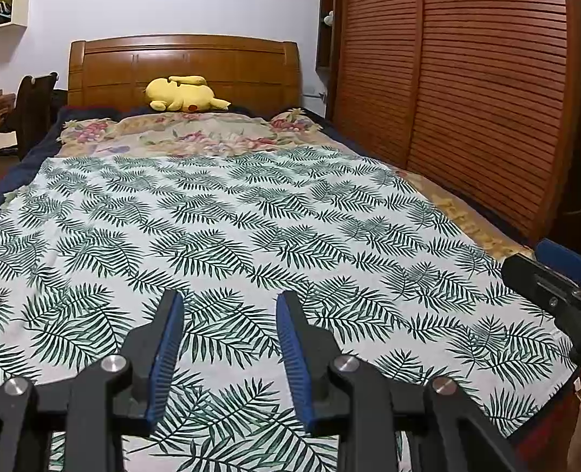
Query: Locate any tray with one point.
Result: Tray not found
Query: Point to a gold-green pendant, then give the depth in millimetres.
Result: No gold-green pendant in view
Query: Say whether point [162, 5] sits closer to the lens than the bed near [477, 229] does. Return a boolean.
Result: False
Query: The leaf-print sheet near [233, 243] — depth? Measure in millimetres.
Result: Approximately 666 millimeters
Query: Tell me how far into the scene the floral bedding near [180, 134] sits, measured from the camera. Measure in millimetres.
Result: Approximately 1472 millimeters
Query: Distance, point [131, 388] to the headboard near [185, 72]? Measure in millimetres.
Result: Approximately 2021 millimeters
